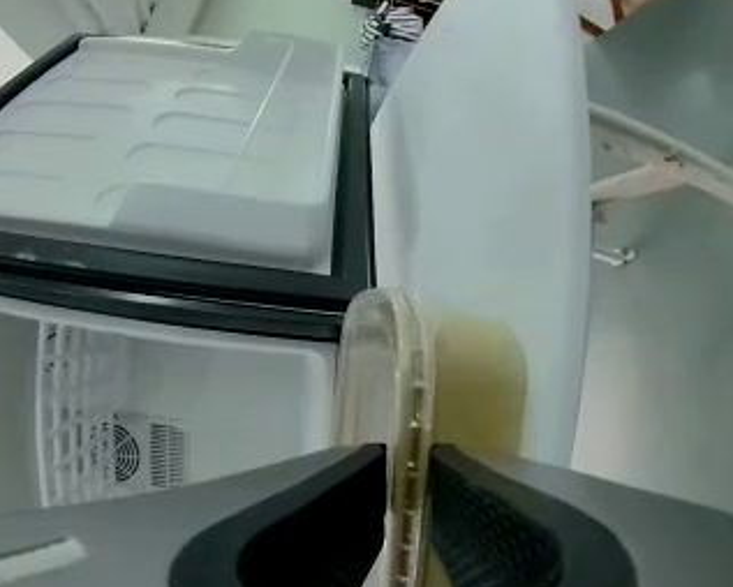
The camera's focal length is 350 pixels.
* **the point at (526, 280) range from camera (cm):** 13.5
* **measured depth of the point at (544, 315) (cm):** 12.3
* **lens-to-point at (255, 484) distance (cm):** 7.8
